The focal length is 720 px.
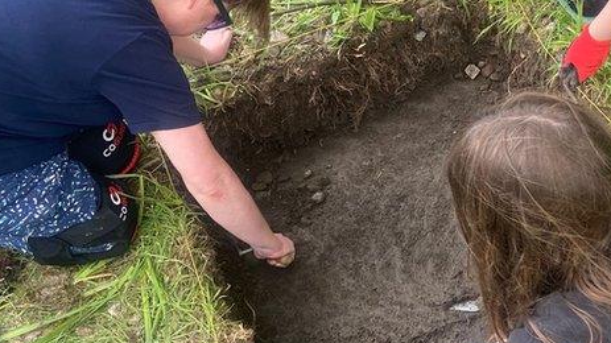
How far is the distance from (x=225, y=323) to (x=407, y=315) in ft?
1.97

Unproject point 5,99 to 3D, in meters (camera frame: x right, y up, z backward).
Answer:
(-0.71, 0.18, -1.91)

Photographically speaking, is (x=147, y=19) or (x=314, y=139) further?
(x=314, y=139)

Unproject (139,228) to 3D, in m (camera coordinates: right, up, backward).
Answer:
(-0.49, -0.17, -2.37)

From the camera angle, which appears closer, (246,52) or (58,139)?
(58,139)

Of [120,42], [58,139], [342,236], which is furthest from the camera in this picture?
[342,236]

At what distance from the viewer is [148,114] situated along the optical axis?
183 centimetres

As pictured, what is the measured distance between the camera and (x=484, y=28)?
2.66 meters

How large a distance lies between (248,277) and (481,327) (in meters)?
0.81

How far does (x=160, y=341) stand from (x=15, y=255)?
58 cm

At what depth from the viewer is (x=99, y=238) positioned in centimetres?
225

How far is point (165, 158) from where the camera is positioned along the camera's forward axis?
2446mm

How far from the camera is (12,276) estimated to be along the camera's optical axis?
238 cm

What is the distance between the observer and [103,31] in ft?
5.71

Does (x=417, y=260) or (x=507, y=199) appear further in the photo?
(x=417, y=260)

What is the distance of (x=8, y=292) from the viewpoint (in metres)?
2.35

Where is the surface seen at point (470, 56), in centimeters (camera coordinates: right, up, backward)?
(65, 46, -278)

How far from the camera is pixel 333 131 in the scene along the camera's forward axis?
9.41ft

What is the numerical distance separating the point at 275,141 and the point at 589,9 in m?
1.27

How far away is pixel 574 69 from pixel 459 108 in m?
0.64

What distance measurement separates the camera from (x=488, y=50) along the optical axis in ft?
8.95

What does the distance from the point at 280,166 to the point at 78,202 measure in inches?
32.7

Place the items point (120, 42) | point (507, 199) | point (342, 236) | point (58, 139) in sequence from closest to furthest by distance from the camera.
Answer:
point (507, 199)
point (120, 42)
point (58, 139)
point (342, 236)
